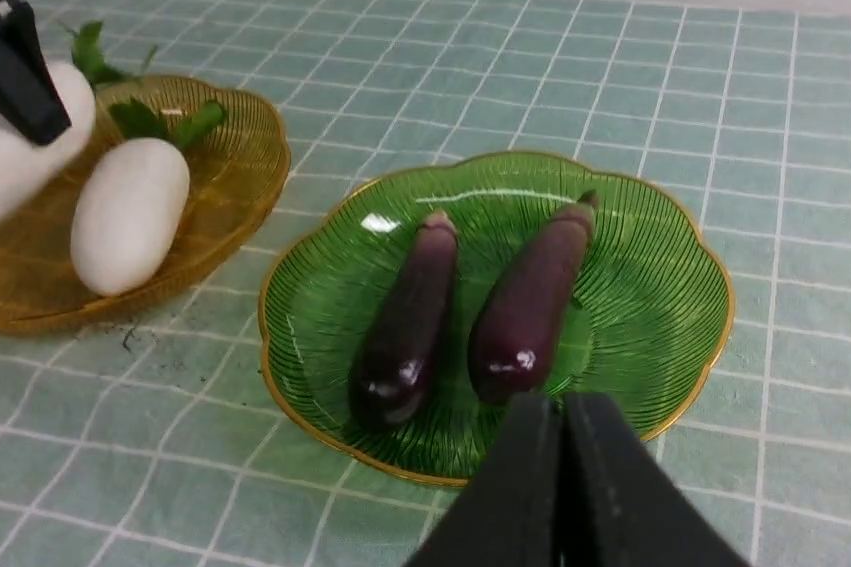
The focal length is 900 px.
<question>Which object has the greater depth, the glossy purple-black eggplant at (389,381) or the green plate?</question>
<answer>the green plate</answer>
<question>The glossy purple-black eggplant at (389,381) width?</question>
<answer>36 millimetres</answer>
